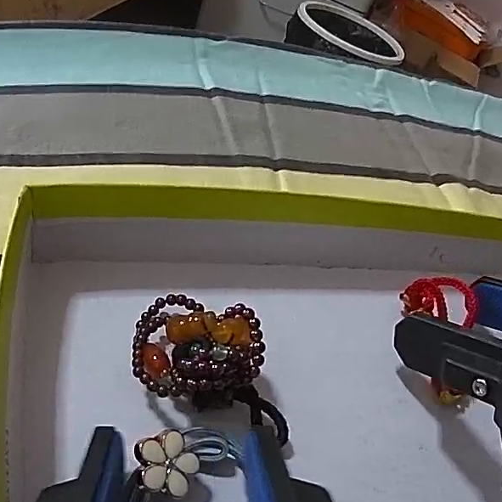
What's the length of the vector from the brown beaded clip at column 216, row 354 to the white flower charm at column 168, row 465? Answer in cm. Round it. 3 centimeters
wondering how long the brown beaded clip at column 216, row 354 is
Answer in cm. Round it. 4 centimeters
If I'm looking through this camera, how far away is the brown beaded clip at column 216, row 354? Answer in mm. 132 millimeters
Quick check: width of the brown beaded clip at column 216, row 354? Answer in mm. 25 millimeters
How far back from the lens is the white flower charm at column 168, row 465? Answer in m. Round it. 0.12 meters
